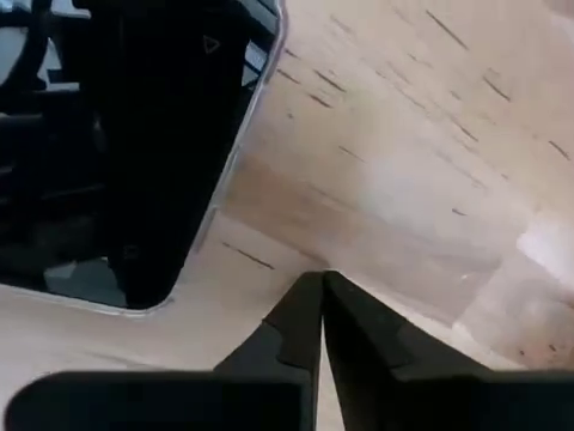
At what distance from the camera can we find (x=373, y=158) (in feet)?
0.322

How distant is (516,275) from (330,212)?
0.267 ft

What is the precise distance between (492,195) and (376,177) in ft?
0.140

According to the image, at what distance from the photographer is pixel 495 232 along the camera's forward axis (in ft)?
0.405

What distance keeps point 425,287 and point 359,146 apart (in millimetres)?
54

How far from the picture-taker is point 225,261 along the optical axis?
0.312 feet

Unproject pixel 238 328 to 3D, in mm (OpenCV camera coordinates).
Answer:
(-13, 30, 103)

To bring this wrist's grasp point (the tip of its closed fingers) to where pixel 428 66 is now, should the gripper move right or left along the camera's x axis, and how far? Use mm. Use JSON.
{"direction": "right", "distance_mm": 26}

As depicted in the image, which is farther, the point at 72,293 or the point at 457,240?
the point at 457,240

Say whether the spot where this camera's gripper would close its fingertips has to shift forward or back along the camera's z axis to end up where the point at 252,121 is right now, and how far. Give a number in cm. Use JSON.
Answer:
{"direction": "back", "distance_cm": 2.3}

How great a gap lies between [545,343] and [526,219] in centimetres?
6.3

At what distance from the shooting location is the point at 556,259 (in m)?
0.140

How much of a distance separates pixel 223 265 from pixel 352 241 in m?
0.035

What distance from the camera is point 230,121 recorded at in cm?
8.5

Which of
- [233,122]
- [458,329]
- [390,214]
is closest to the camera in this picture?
[233,122]

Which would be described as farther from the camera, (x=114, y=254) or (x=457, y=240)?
(x=457, y=240)

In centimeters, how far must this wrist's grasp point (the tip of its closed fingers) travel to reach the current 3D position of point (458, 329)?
6.1

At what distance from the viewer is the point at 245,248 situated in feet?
0.313

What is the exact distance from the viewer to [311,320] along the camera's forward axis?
0.074 m

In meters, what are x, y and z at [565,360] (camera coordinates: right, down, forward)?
(0.118, 0.062, 0.163)

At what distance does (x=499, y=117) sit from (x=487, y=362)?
0.303ft

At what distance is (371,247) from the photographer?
0.108 meters

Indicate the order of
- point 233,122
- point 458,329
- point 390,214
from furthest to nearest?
point 458,329 → point 390,214 → point 233,122

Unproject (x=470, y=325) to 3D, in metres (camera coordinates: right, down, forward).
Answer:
(0.065, 0.039, 0.137)

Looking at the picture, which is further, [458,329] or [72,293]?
[458,329]

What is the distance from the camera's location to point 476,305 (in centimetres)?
13.4

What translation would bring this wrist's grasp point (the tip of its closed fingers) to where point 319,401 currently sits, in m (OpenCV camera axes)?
(0.001, 0.041, 0.014)
